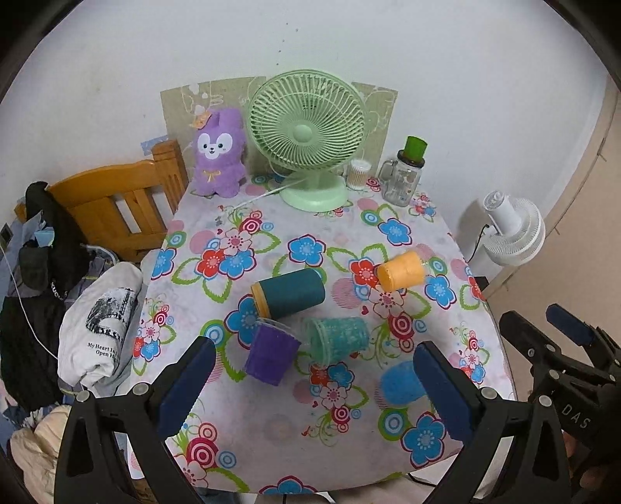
Which is further off, the purple cup @ <270, 359> or the point at <241, 180>? Reply in plain English.
Answer:
I'd go with the point at <241, 180>.
Which is further off, the point at <252, 209> or the point at <247, 287>? Reply in plain English.
Answer:
I'd go with the point at <252, 209>.
Which is further off, the point at <263, 356> or the point at <396, 333>? Reply in plain English.
Answer:
I'd go with the point at <396, 333>.
is the dark teal cup @ <288, 292> closer than 570 millimeters to the camera
Write 1 for yes and 0 for no.
Answer:
1
How far does the point at <315, 86> lie from the point of view of this shot? Reply in plain English.
Answer:
Depth: 292 millimeters.
